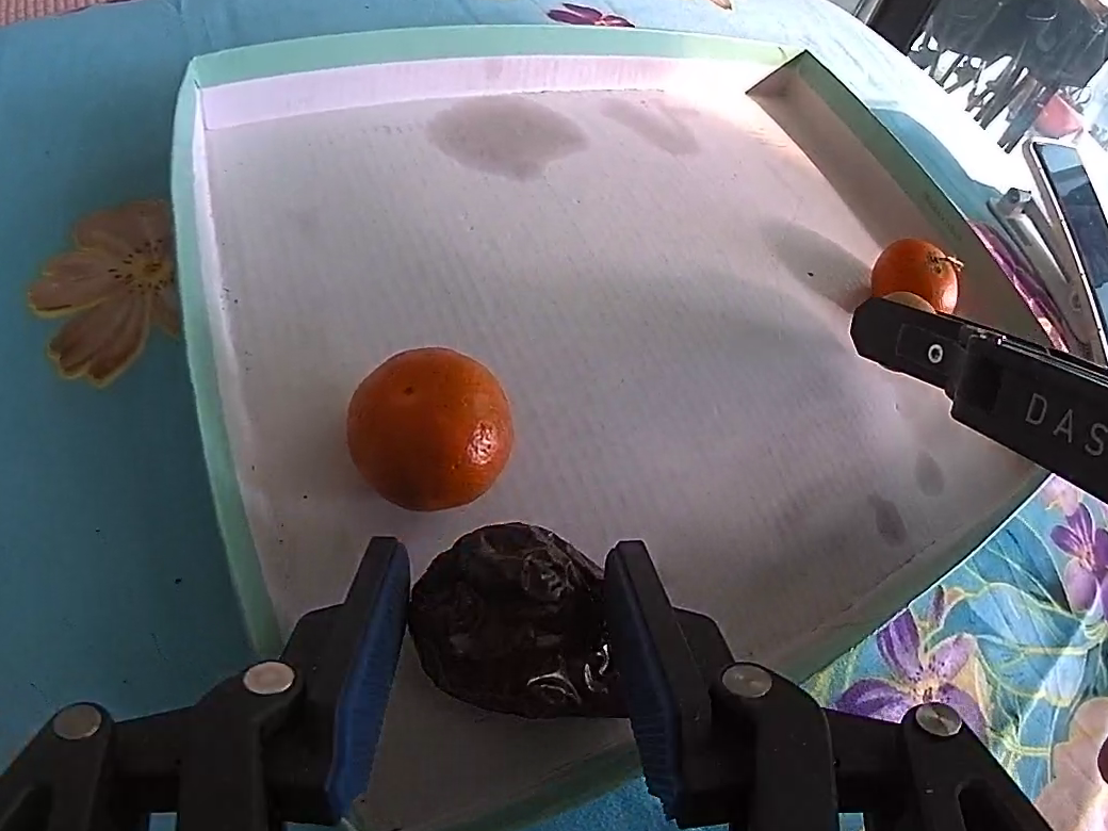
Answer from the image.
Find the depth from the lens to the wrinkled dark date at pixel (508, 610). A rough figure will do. Maybe 11 centimeters.
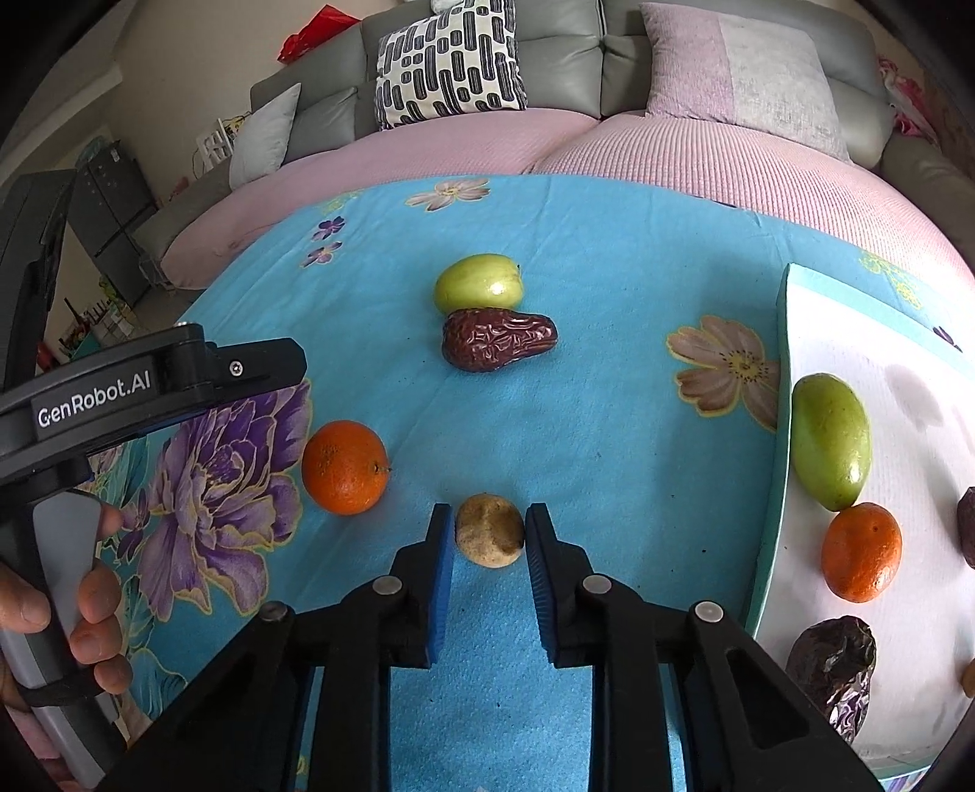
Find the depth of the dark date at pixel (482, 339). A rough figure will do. Maybe 17 centimeters.
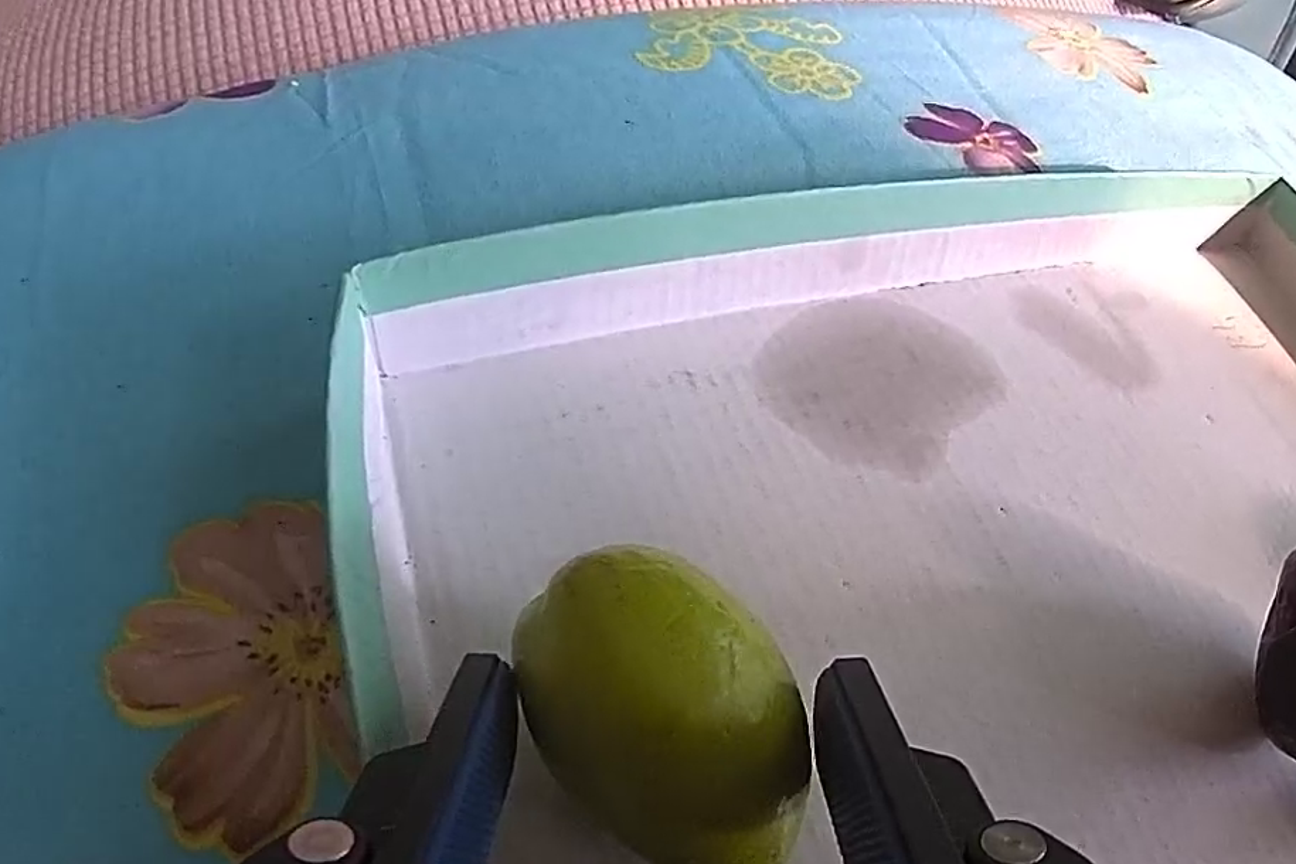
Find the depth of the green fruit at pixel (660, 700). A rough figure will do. Maybe 10 centimeters.
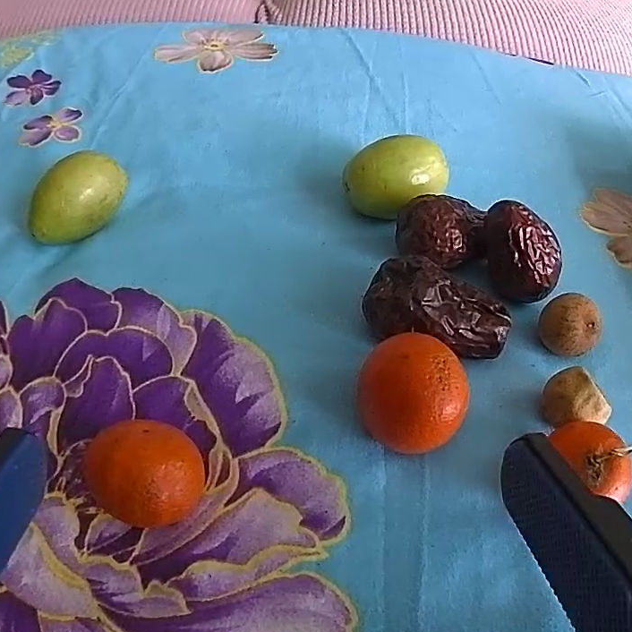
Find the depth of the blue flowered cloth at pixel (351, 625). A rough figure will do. Maybe 13 centimeters.
